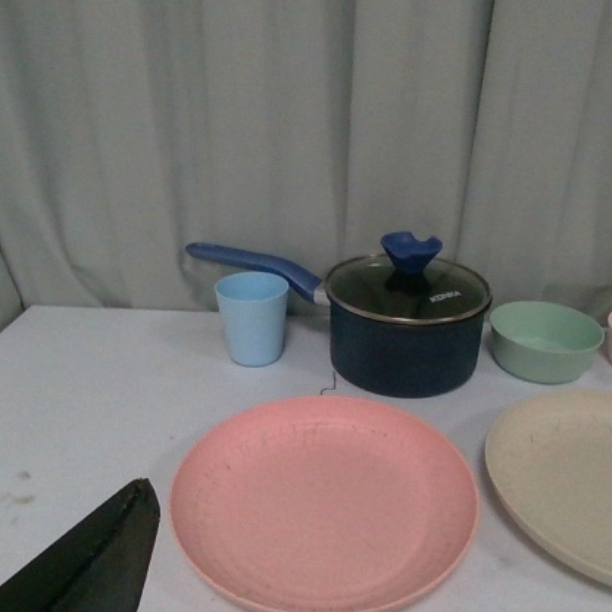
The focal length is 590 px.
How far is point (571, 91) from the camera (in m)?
0.556
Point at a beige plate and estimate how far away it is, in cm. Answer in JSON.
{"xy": [571, 455], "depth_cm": 50.7}
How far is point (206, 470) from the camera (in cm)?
46.7
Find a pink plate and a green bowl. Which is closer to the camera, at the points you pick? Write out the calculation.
Pink plate: at (322, 508), depth ≈ 45.5 cm
Green bowl: at (561, 334), depth ≈ 67.6 cm
Depths: 45.5 < 67.6
Closer to the camera: pink plate
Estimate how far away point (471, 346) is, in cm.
58.7
